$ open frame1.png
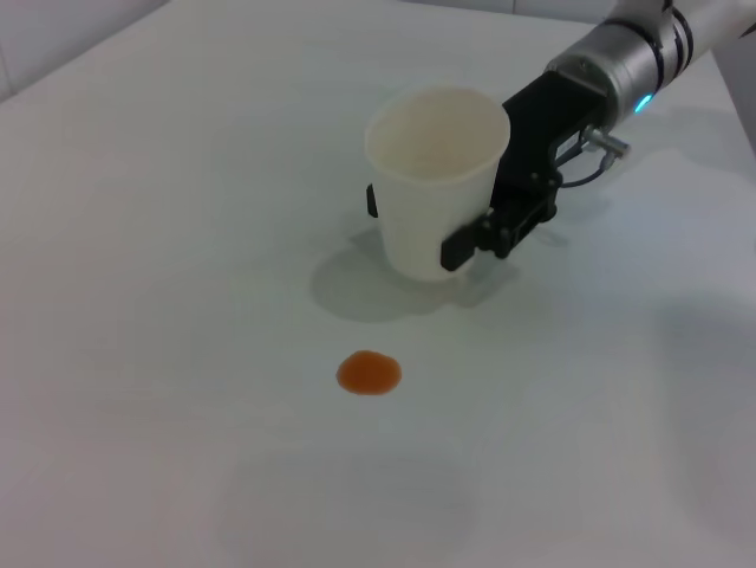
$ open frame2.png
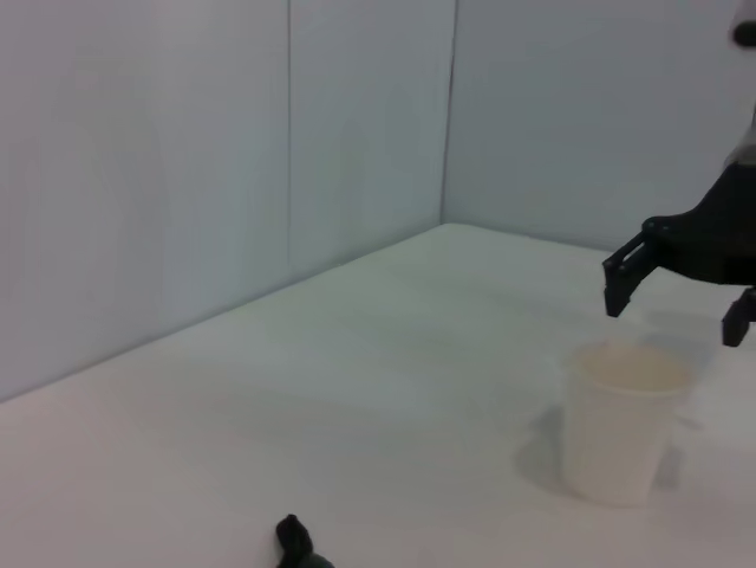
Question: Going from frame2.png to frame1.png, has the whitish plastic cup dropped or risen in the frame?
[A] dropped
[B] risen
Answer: B

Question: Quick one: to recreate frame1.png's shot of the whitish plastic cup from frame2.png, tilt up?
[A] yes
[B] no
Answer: B

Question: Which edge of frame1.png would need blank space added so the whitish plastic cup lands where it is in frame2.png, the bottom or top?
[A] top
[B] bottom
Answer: A

